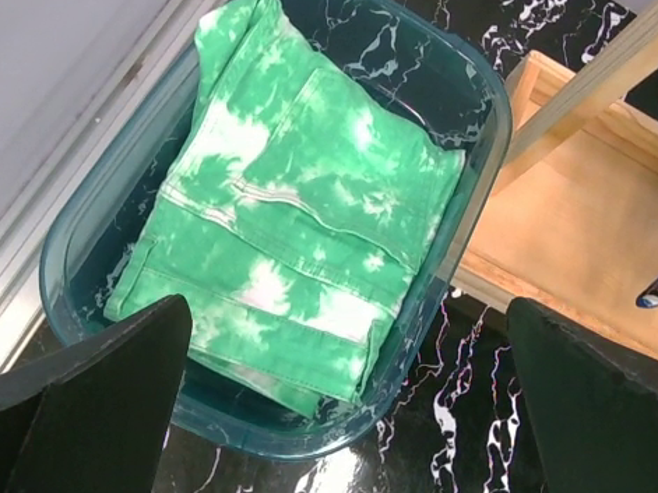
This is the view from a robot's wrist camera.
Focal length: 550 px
Input: sideways offset the teal bin at <498, 133> vs gripper
(Unit: cm) Positive means right.
Output: 11.4
Input: How far are the pincers' tips from the mint green trousers at <289, 217>, in cm?
Output: 27.0
Input: The teal bin at <498, 133> — depth, in cm?
Output: 44.7
